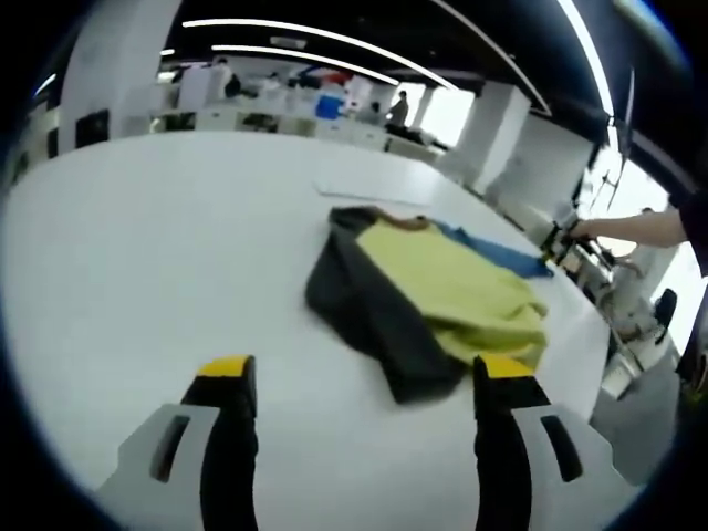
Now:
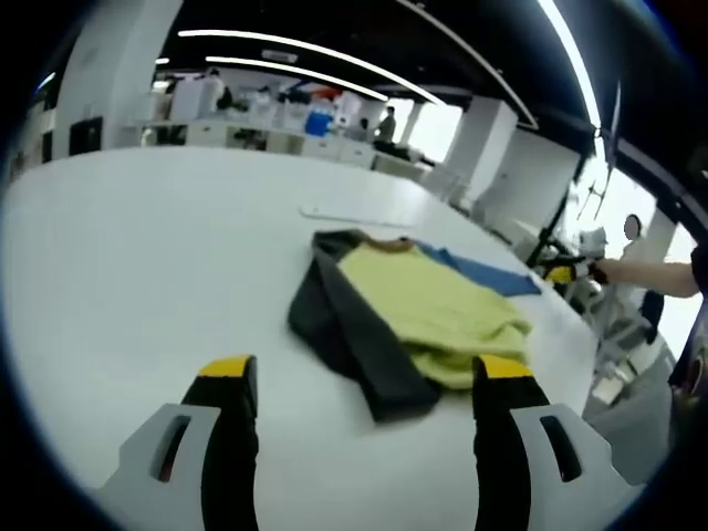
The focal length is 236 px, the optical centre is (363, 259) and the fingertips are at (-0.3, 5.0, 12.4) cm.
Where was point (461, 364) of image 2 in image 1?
[482, 343]
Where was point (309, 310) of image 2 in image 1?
[327, 284]
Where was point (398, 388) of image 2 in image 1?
[420, 366]
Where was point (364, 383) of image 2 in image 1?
[385, 360]
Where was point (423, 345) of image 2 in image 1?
[445, 322]
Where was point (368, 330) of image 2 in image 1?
[389, 305]
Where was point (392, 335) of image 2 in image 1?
[414, 311]
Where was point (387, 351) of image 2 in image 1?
[409, 327]
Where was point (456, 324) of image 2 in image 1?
[476, 303]
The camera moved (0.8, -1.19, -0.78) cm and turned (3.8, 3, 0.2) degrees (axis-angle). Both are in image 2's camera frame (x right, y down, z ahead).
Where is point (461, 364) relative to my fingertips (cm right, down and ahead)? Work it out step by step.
In image 1: (482, 343)
Lens distortion: too large to triangulate
Depth by eye ≈ 20.1 cm
Right of the camera ≈ 9.7 cm
Down from the camera ≈ 10.4 cm
Offset = (right, down, depth) - fingertips = (9.7, 10.4, 20.1) - (-0.3, 5.0, 12.4) = (10.0, 5.4, 7.7) cm
Between the fingers? no
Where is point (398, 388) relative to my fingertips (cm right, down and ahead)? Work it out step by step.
In image 1: (420, 366)
Lens distortion: too large to triangulate
Depth by eye ≈ 16.9 cm
Right of the camera ≈ 2.8 cm
Down from the camera ≈ 10.5 cm
Offset = (right, down, depth) - fingertips = (2.8, 10.5, 16.9) - (-0.3, 5.0, 12.4) = (3.1, 5.5, 4.5) cm
Between the fingers? no
